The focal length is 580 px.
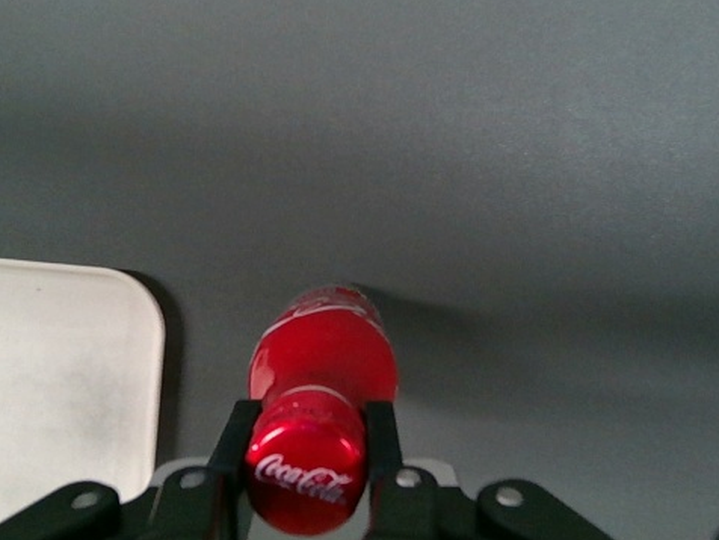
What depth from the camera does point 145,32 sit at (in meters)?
0.293

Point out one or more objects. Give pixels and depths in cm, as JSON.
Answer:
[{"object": "coke bottle", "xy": [317, 392], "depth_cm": 13.5}]

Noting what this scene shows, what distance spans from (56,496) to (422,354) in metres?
0.222

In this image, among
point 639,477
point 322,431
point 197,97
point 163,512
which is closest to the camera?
point 163,512

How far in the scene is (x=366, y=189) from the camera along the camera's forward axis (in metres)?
0.301

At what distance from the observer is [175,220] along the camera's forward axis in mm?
301

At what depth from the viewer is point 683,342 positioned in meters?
0.311

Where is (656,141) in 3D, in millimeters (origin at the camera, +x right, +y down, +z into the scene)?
(155, -67, 303)

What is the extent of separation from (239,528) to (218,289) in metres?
0.189

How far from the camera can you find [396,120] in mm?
299

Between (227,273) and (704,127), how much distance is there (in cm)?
26.1

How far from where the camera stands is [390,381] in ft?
0.609

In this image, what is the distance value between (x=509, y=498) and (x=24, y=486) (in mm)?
298

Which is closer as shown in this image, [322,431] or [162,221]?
[322,431]

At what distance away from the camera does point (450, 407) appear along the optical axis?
311 millimetres

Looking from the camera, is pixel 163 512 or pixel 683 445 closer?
pixel 163 512

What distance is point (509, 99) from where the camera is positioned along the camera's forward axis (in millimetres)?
299

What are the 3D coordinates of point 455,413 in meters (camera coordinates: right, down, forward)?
(0.050, 0.075, 0.311)
